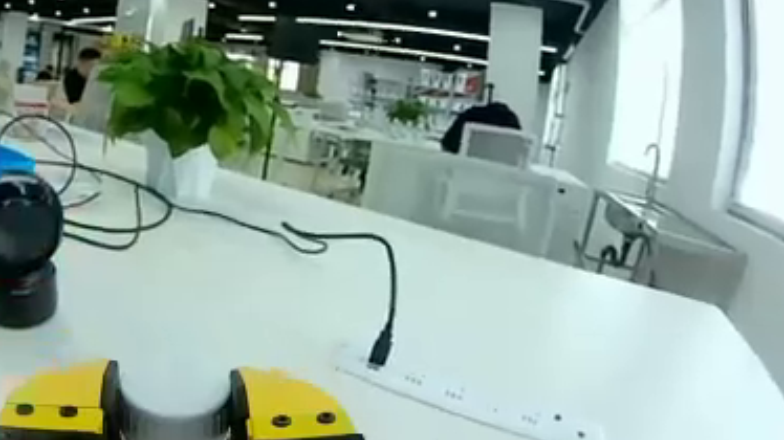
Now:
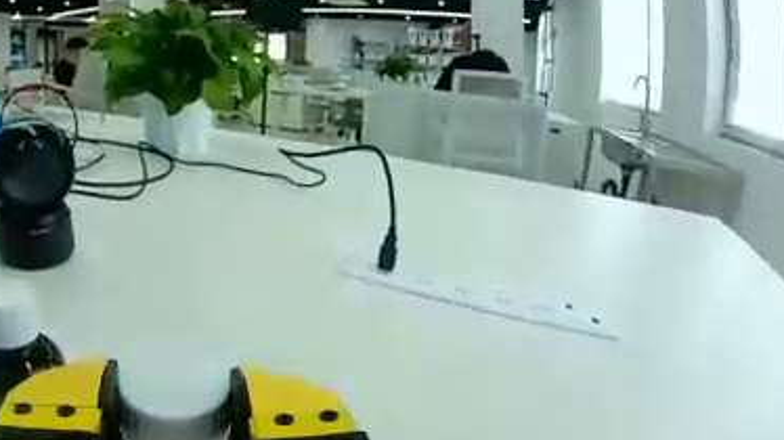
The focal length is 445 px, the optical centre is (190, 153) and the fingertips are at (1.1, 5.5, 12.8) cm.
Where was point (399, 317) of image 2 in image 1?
[387, 413]
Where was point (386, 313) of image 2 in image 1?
[375, 408]
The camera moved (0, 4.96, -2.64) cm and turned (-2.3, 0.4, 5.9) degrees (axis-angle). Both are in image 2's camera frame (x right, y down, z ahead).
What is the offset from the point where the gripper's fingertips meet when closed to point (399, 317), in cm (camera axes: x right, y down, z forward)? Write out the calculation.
Same point in image 1: (387, 413)
Lens distortion: too large to triangulate
Depth ≈ 32.0 cm
Right of the camera ≈ 17.2 cm
Down from the camera ≈ 13.5 cm
From the fingertips = (right, down, depth) − fingertips = (17.2, 13.5, 32.0) − (1.1, 5.5, 12.8) = (16.1, 8.0, 19.2) cm
Is that point where the fingertips would close? no
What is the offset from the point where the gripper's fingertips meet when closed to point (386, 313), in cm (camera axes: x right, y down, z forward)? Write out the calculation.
Same point in image 1: (375, 408)
Lens distortion: too large to triangulate
Depth ≈ 32.9 cm
Right of the camera ≈ 16.4 cm
Down from the camera ≈ 13.4 cm
From the fingertips = (right, down, depth) − fingertips = (16.4, 13.4, 32.9) − (1.1, 5.5, 12.8) = (15.3, 7.9, 20.1) cm
Is that point where the fingertips would close? no
